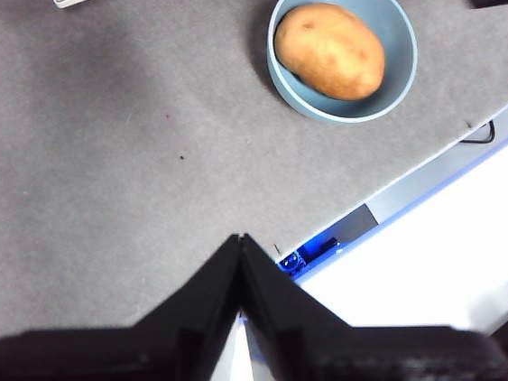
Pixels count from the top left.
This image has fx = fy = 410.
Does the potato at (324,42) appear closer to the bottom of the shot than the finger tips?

no

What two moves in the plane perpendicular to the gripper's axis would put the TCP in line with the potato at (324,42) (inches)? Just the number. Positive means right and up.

+2.5, +1.9

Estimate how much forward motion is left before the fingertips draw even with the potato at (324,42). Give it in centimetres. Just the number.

21.4

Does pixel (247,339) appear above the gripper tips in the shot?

no

